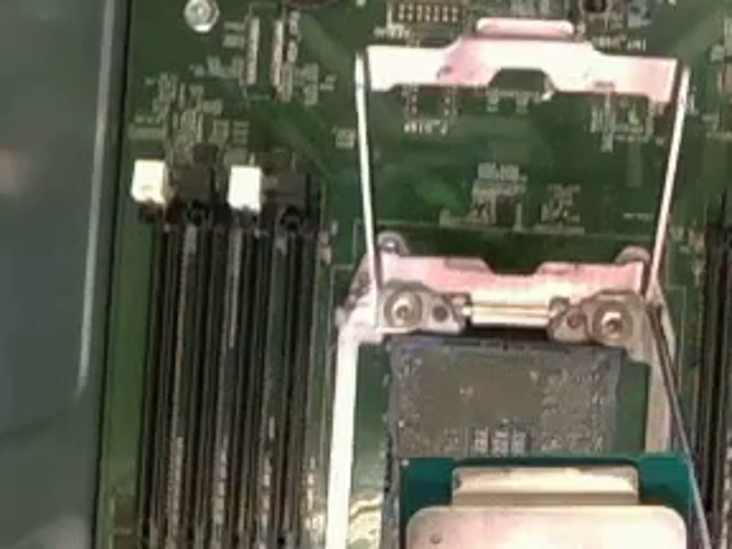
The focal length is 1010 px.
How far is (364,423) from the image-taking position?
23.0 cm

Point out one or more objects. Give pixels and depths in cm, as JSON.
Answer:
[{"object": "cpu cover", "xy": [517, 153], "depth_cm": 22.6}, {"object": "thin locking lever", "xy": [669, 369], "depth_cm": 22.1}]

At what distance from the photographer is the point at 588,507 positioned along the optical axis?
15.3 centimetres

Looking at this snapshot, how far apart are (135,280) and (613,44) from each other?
0.396 feet

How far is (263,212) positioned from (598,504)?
10.1cm

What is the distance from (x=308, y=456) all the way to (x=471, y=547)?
0.084m

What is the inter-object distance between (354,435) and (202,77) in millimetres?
88

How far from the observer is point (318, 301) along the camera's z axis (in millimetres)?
232

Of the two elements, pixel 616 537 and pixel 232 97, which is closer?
pixel 616 537

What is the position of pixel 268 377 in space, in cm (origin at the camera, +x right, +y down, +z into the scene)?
(-2.1, 2.3, 23.3)

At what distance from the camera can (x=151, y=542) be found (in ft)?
0.777

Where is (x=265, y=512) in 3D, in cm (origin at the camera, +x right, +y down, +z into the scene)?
(-2.2, 5.3, 23.4)

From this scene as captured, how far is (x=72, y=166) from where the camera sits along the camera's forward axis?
8.66 inches

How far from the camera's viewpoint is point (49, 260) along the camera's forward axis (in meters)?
0.213

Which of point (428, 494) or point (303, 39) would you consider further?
point (303, 39)

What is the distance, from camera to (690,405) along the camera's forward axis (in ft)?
0.723

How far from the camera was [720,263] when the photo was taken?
21.7 cm
